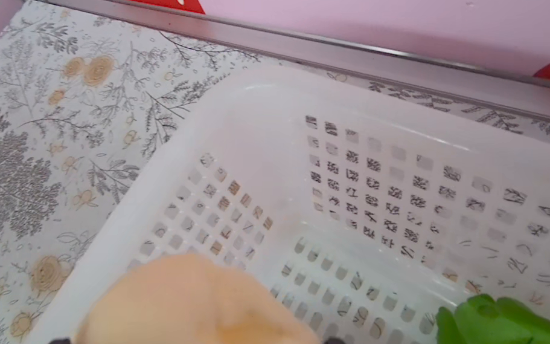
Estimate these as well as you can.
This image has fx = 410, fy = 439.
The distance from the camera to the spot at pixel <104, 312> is 3 inches.
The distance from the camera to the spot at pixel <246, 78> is 8 inches.
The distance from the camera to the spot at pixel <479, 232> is 8 inches.
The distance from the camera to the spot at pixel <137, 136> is 14 inches.
